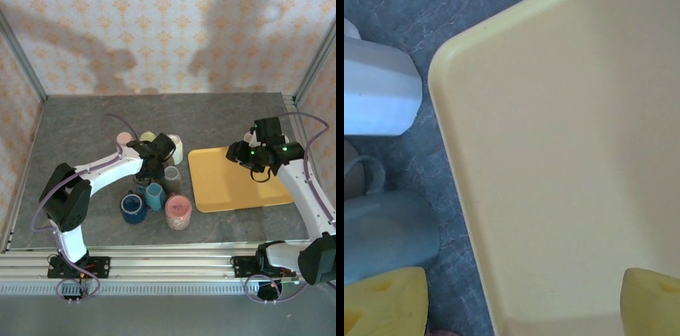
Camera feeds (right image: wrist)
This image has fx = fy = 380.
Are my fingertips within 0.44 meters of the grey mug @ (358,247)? Yes
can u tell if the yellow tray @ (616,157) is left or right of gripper right
